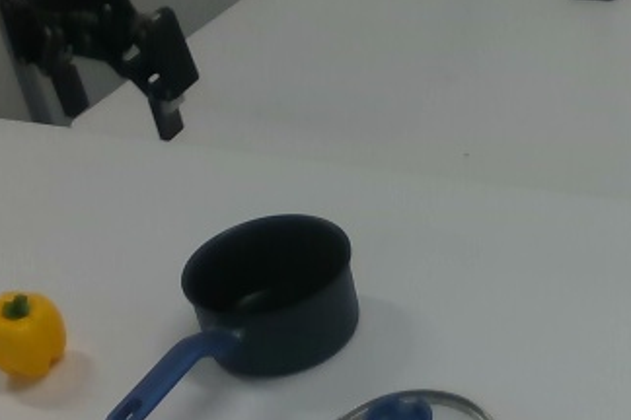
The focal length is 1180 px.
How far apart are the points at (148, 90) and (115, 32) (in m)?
0.047
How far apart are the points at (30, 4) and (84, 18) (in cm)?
3.8
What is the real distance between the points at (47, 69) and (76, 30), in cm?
6.0
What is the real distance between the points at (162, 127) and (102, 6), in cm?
9.8
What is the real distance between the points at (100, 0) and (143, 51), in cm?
6.1
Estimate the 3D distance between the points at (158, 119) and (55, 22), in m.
0.099
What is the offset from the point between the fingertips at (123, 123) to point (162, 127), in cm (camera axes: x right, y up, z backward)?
3.8, -0.6, 3.6
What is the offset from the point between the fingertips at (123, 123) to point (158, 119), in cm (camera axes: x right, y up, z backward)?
3.6, -0.1, 4.1
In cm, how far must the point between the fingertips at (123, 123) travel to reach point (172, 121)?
6.0
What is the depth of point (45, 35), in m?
0.890
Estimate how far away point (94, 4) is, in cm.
79.7
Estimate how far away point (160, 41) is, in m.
0.808
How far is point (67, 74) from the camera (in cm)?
89.5
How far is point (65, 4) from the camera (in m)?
0.791
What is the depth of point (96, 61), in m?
0.849
